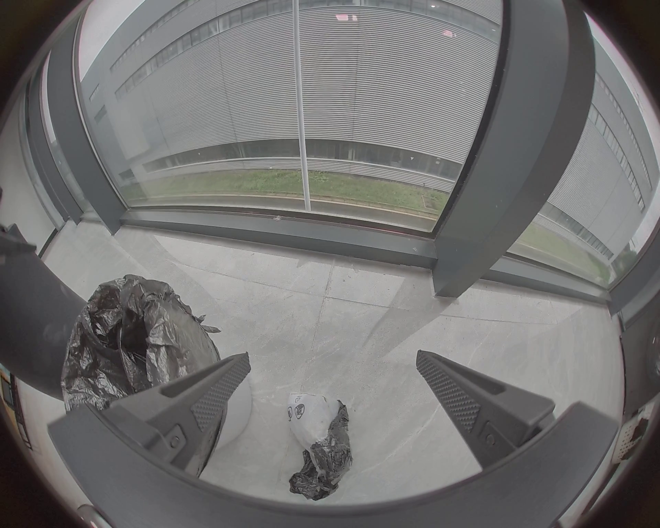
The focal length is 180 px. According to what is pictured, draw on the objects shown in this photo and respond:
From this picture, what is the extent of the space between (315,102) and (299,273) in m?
0.37

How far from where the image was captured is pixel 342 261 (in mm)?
448

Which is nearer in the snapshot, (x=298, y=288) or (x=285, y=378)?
(x=285, y=378)

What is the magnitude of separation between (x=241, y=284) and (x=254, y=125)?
36.9cm

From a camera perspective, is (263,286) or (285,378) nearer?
(285,378)

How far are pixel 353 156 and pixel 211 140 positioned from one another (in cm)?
36.1

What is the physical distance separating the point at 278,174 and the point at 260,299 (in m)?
0.30

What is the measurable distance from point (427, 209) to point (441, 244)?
0.09 m

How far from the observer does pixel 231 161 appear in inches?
15.44

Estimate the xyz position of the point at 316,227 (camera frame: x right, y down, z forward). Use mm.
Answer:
(-31, -98, 455)

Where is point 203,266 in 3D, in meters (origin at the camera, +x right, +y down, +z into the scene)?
(-0.349, 0.002, 0.440)

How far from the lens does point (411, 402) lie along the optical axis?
26.4 cm

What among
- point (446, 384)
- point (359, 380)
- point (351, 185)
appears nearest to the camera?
point (446, 384)

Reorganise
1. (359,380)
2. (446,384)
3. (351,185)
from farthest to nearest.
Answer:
(351,185), (359,380), (446,384)

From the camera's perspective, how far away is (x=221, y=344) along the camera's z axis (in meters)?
0.33

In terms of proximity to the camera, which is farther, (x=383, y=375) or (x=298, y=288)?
(x=298, y=288)

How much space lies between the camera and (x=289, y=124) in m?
0.31

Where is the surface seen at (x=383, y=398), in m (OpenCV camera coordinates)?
(0.100, 0.242, 0.273)

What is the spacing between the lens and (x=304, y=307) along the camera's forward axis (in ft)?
1.25

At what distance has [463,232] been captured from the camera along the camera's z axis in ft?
0.99

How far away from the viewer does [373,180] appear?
37.0 centimetres

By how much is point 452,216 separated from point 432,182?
86 millimetres

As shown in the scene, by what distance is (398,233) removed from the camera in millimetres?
443
